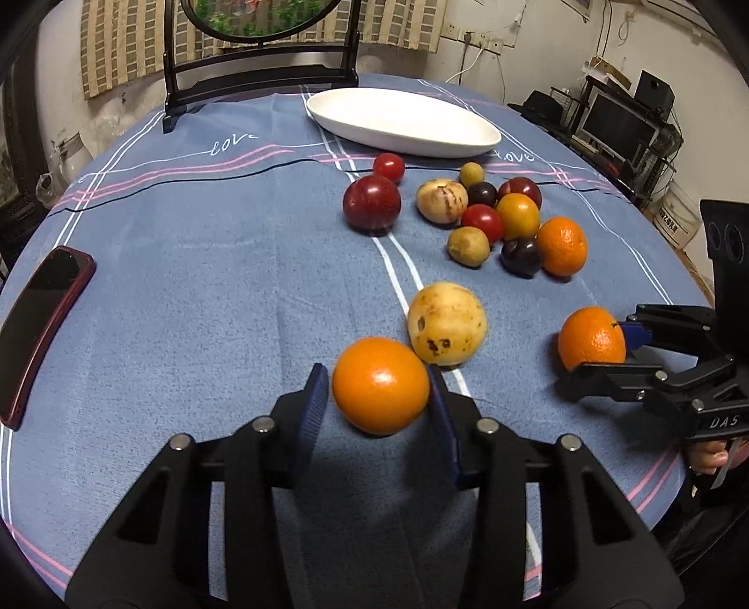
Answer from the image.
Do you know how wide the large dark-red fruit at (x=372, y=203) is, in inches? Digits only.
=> 1.5
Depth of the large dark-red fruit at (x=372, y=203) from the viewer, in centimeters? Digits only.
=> 17.1
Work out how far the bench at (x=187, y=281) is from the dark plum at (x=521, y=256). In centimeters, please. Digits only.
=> 21.1
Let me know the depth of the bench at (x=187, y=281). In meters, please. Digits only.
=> 0.146
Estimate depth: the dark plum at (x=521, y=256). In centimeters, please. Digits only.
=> 17.2
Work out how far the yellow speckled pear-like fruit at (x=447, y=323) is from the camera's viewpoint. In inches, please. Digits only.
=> 4.6
